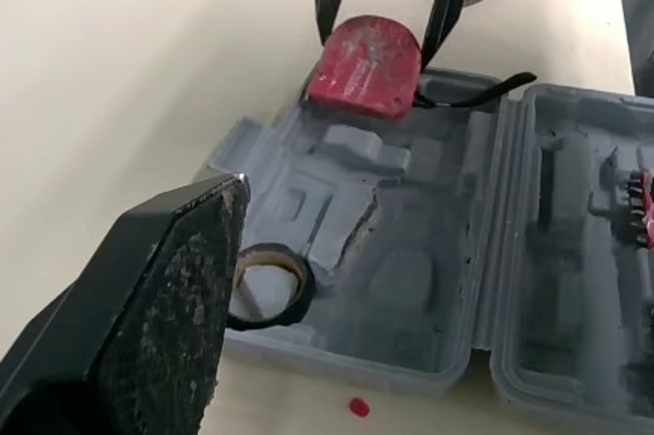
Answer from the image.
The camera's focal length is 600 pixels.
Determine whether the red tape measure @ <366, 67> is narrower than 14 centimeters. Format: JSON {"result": true}
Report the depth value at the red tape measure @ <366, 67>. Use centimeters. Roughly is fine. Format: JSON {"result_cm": 32}
